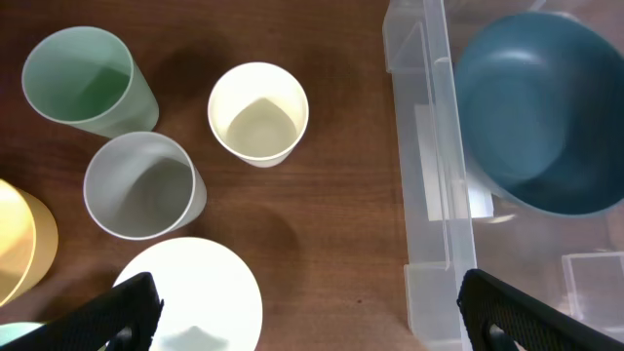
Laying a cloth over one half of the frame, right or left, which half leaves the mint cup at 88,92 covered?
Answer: left
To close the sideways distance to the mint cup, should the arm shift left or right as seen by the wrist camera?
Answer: left
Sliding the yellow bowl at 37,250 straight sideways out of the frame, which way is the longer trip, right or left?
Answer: right
